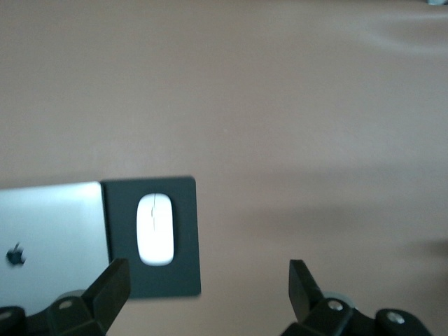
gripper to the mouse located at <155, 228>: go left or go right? left
